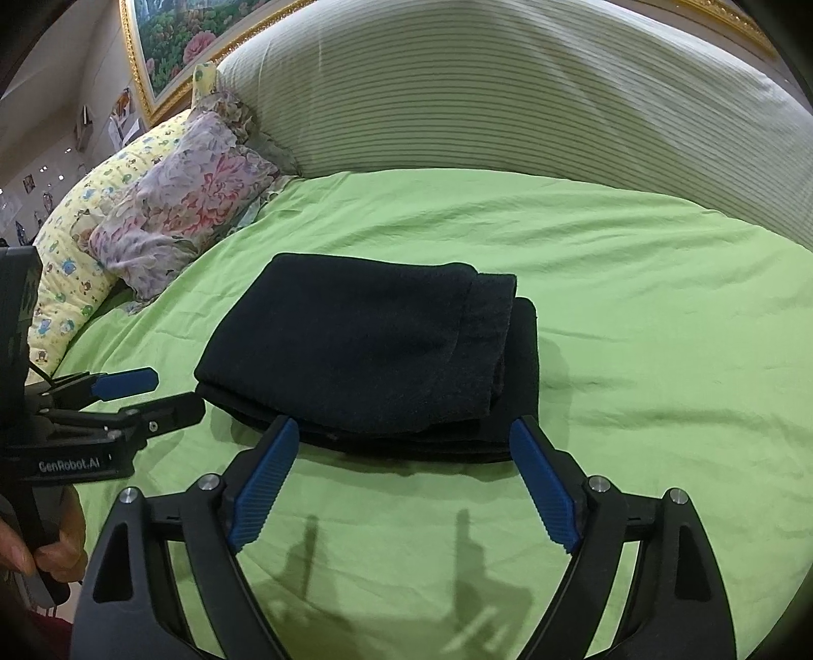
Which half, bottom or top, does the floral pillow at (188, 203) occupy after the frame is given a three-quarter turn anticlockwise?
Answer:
top
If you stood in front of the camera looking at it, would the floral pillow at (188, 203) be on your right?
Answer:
yes
